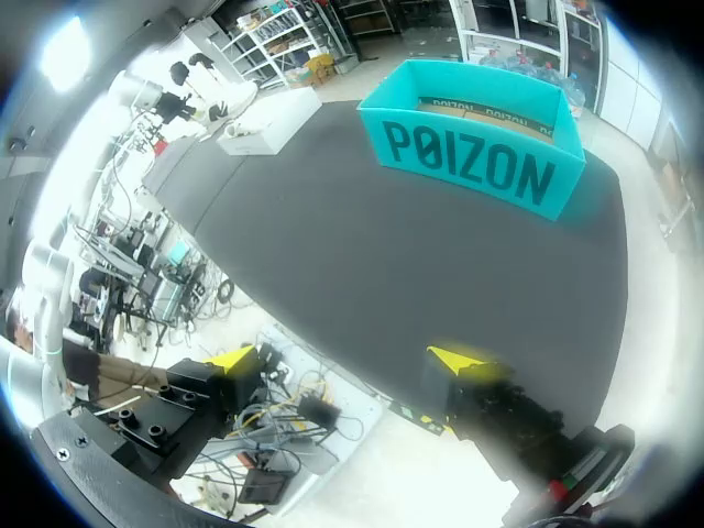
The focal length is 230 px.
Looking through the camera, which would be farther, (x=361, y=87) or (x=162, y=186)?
(x=361, y=87)

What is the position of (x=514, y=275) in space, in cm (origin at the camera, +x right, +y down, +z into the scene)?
(27.4, 1.4, 30.1)

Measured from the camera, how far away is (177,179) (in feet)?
3.805

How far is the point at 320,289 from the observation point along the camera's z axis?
0.427 m

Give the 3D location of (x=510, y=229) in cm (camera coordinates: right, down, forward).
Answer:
(29.3, -6.5, 32.7)

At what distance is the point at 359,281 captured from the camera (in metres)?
0.404

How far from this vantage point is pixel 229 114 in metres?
0.579

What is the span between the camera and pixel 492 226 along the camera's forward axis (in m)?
0.344

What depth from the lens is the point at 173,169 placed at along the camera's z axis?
53.86 inches

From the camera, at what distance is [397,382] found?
0.315m

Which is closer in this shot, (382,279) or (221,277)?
(382,279)

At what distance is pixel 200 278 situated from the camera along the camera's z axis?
1.843 meters

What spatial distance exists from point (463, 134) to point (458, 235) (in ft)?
0.567

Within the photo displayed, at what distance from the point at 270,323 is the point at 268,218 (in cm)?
97.0

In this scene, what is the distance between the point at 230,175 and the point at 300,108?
14.51 inches

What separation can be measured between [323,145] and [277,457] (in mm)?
1173

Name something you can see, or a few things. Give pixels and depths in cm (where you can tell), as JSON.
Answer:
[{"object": "white shoebox", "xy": [270, 120]}, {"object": "teal box", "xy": [473, 155], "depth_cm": 30.9}]

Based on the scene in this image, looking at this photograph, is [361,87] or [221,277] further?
[361,87]
